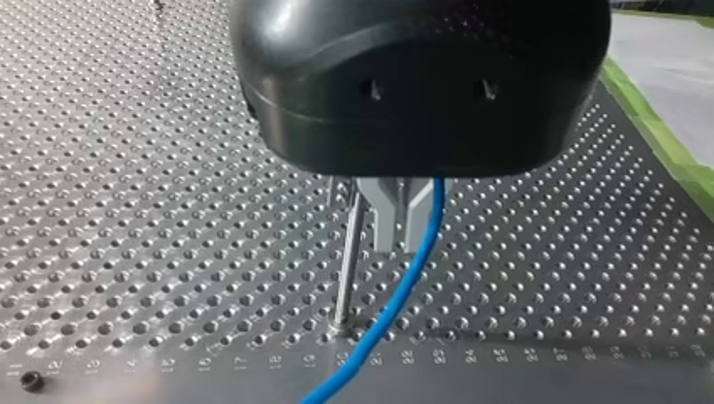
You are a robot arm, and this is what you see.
Query: Who is nearer to the camera, the spot at (170,224) or the thin post at (347,253)? Return JSON.
Result: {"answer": "thin post at (347,253)"}
Query: Report the point-to-point distance between the thin post at (347,253) and the spot at (472,268). Measure in inches. Round it. Return JSON.
Result: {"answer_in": 5}
Query: Work out how far the spot at (211,111) is from the camera's viewpoint. Measure in inches. Round it. Return JSON.
Result: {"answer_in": 19}
Query: Say how much deeper the spot at (96,78) sits than the spot at (71,214). Measure in inches. Round it. Return JSON.
Result: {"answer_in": 5}
Query: depth of the spot at (472,268)
Measure in inches. Round it. Return JSON.
Result: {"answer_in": 15}
Query: Can you see whether the spot at (66,56) or the spot at (573,315) is farther from the camera? Return JSON.
Result: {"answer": "spot at (66,56)"}
Query: Next, the distance between the spot at (573,315) and the spot at (66,56). Measure in inches. Round it. Return JSON.
Result: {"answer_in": 21}
